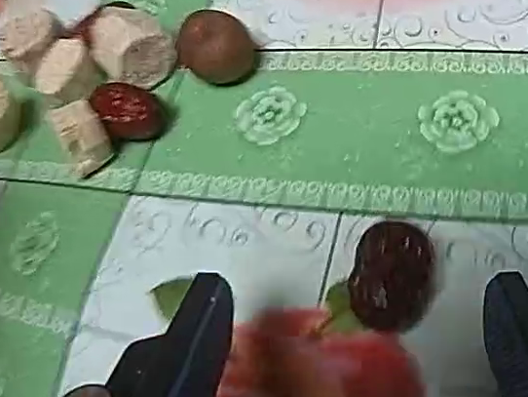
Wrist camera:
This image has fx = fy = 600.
Prompt: how wide the brown fruit near 217,46 is in m? Digits only.
Response: 0.028

